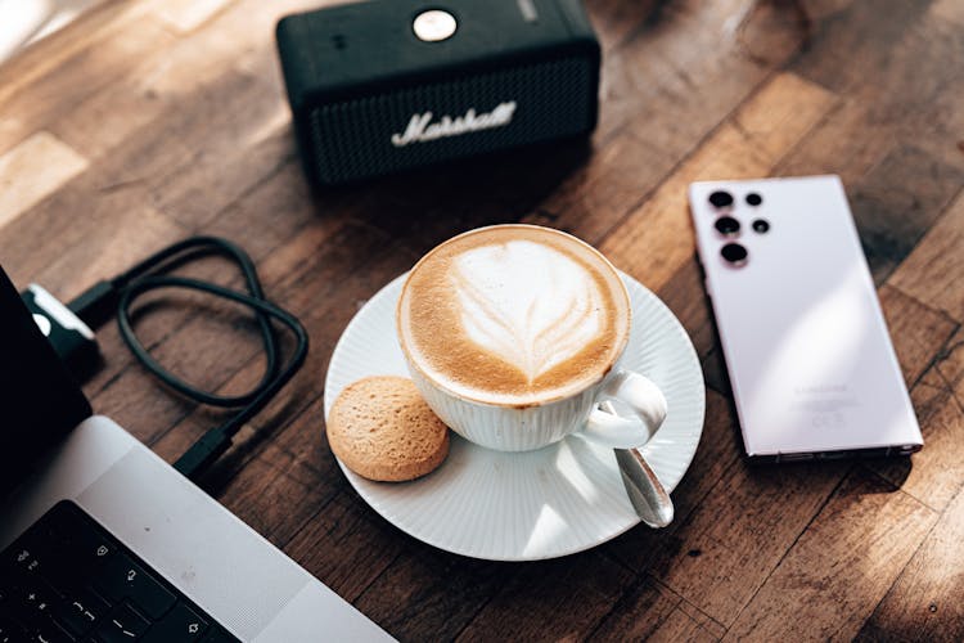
> Before I do anything, I need to know how wide the biscuit on saucer at [386, 430] is. Measure in centimetres. Use a full sentence.
From the image, the width of the biscuit on saucer at [386, 430] is estimated at 4.9 centimeters.
> Looking at the white ceramic cup, how wide is it? Measure in centimetres. Tell me briefly.
Measured across, the white ceramic cup comes to 9.6 centimeters.
> Does the width of the white smartphone exceed 3 centimeters? Write 1 for yes and 0 for no.
1
> 10 centimeters of clearance, enough for the black cable? Write 1 for yes and 0 for no.
1
> Looking at the white saucer at [528, 481], how wide is it? Measure in centimetres. Use a full sentence.
The estimated width of the white saucer at [528, 481] is 14.5 centimeters.
> What is the distance between the camera and the white ceramic cup? Measure in centimetres. Use a full sentence.
The camera's distance to the white ceramic cup comes out to 56.4 centimeters.
